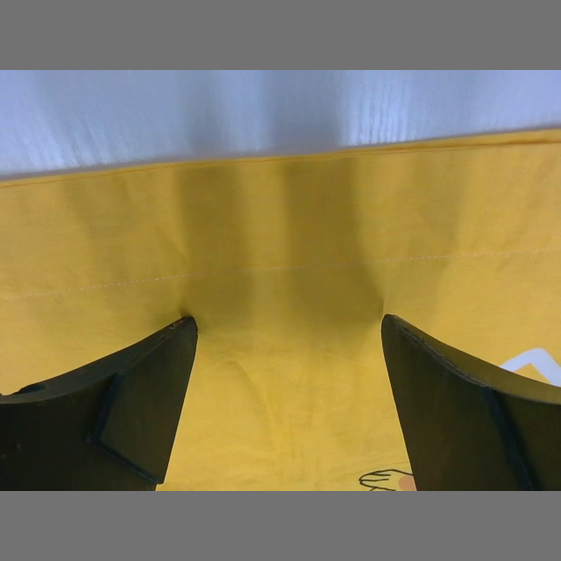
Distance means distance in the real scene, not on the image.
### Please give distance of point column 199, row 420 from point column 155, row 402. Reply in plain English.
Between point column 199, row 420 and point column 155, row 402, the distance is 7.6 centimetres.

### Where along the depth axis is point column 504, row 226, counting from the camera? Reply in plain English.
The camera depth at point column 504, row 226 is 13.3 centimetres.

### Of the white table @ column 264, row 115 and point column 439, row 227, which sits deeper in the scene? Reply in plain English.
From the camera's viewpoint, the farther of the white table @ column 264, row 115 and point column 439, row 227 is point column 439, row 227.

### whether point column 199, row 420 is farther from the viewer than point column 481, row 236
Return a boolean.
True

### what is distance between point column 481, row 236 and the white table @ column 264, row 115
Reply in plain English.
In the real scene, point column 481, row 236 and the white table @ column 264, row 115 are separated by 9.5 centimetres, point to point.

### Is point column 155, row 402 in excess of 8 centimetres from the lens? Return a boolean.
True

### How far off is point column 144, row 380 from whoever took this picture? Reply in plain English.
The depth of point column 144, row 380 is 9.8 centimetres.

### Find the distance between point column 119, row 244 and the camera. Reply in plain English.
The depth of point column 119, row 244 is 12.3 centimetres.

